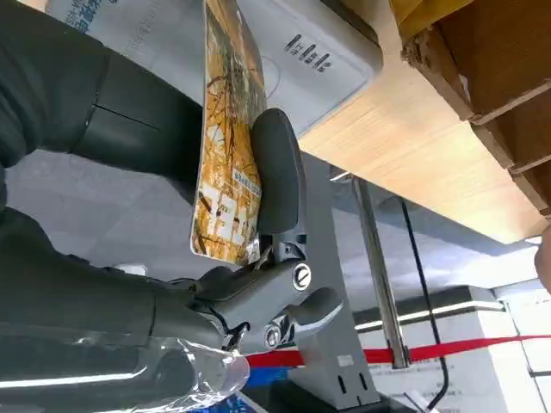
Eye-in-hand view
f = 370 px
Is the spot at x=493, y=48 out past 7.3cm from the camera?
Yep
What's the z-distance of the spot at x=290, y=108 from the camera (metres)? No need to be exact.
~0.18m
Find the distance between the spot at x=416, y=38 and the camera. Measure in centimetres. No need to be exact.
~11cm
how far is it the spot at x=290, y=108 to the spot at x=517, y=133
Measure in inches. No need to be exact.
~4in
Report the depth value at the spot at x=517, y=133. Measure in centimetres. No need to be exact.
~13cm
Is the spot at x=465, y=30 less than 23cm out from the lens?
Yep
